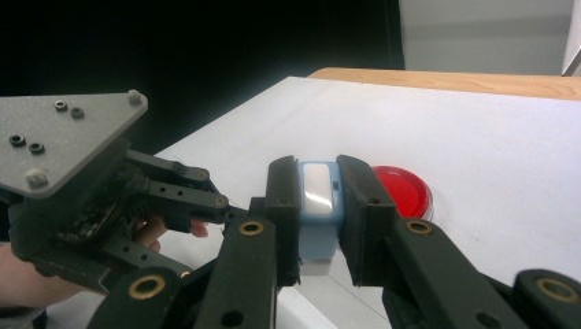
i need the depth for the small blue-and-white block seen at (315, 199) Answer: I'd say 90mm.
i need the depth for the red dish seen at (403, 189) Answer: I'd say 237mm.
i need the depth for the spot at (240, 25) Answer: I'd say 696mm.
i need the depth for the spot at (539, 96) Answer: I'd say 351mm.
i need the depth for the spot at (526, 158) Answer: I'd say 255mm.
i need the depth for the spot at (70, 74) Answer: I'd say 487mm.
